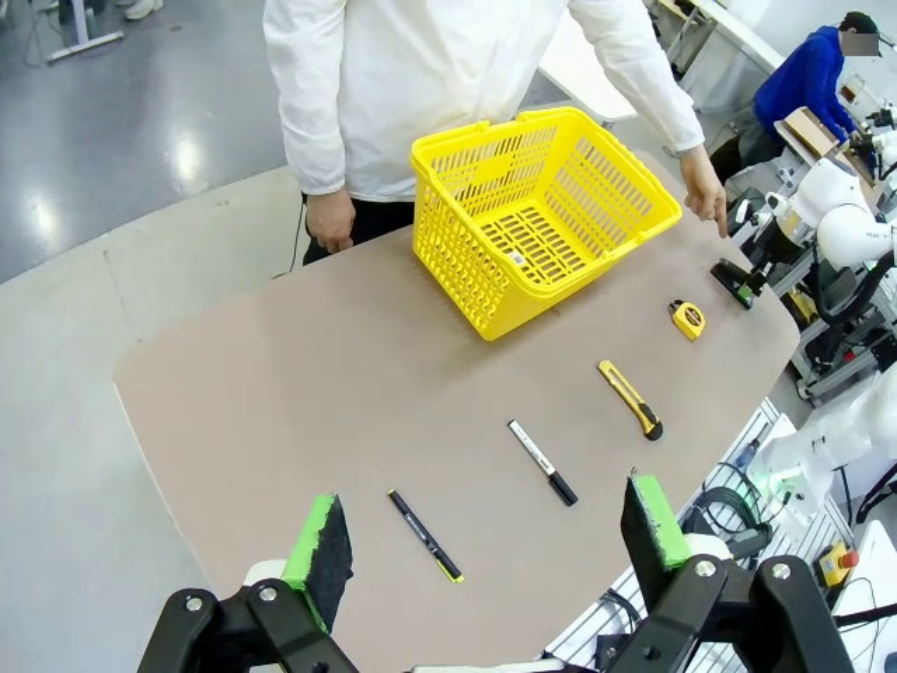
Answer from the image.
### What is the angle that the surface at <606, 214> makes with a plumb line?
around 7°

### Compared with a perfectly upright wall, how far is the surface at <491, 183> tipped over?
around 5°

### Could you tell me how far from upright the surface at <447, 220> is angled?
around 13°

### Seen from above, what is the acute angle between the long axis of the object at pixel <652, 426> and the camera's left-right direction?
around 56°

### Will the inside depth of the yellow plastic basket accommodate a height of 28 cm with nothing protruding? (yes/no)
no

